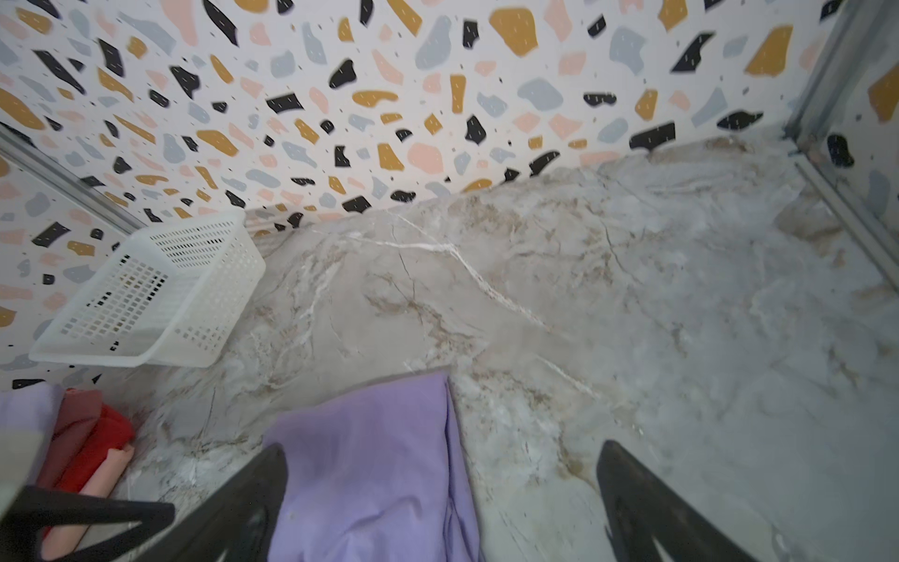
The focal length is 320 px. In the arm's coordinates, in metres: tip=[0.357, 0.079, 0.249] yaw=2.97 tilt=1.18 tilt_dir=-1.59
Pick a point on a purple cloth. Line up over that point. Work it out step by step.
Purple cloth: pixel (379, 502)
Where the gripper would land: (532, 520)
Error right in the image ≈ -0.146 m
Error up in the image ≈ 0.017 m
Image right, in the arm's axes = (cos(yaw), sin(yaw)) = (cos(2.97), sin(2.97)) = (-0.985, 0.171)
Image up, in the arm's axes = (-sin(yaw), cos(yaw)) = (-0.171, -0.985)
Move = error right × image right + error up × image up = -0.146 × (-0.985, 0.171) + 0.017 × (-0.171, -0.985) = (0.141, -0.042) m
Target = tip + move = (0.357, 0.079) + (0.141, -0.042) = (0.498, 0.037) m
Length of the move = √(0.141² + (-0.042)²) = 0.147 m
Lined up before the move (within 0.02 m)? 0.147 ≥ 0.02, so no
